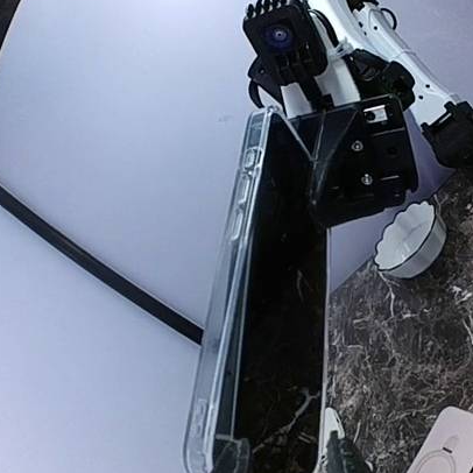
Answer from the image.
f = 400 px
Operator question: is the phone seen at (457, 443) on the right of the gripper?
yes
Tell me whether the phone seen at (457, 443) is above or below the gripper axis in the wrist view, and how far. [inches]
down: 9 in
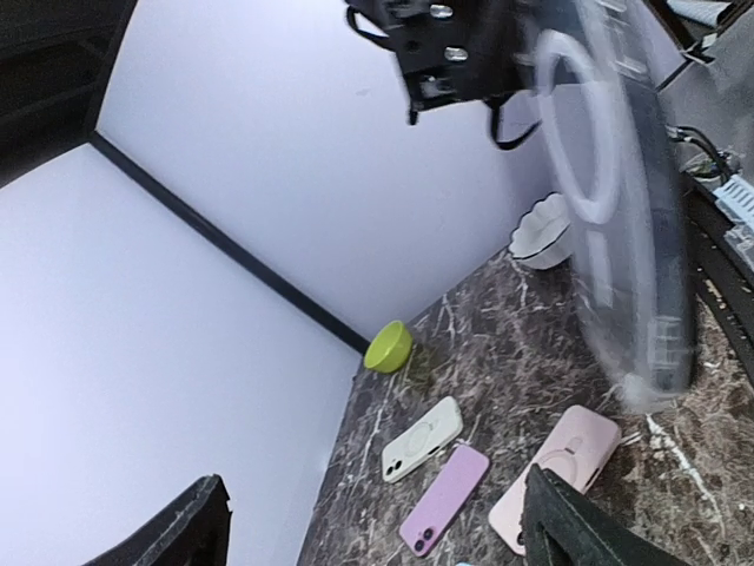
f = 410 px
Operator question: is the phone case seen at (462, 474) on the right of the gripper?
yes
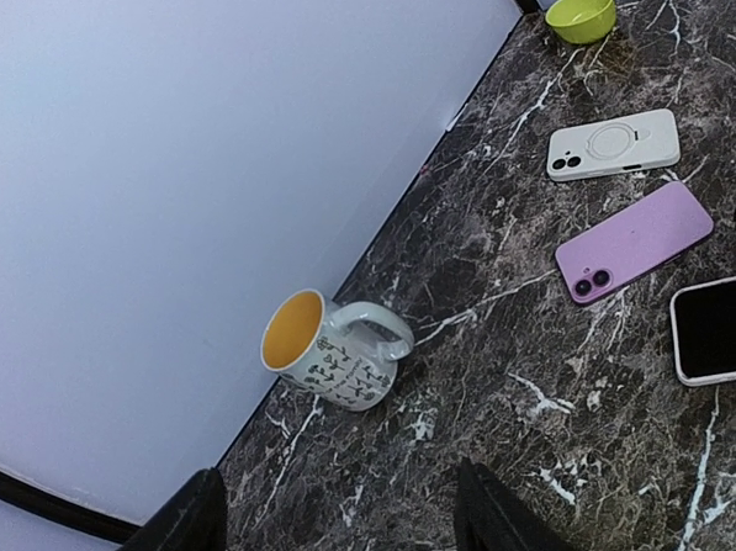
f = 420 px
Operator question: is the purple phone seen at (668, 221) on the right of the gripper?
yes
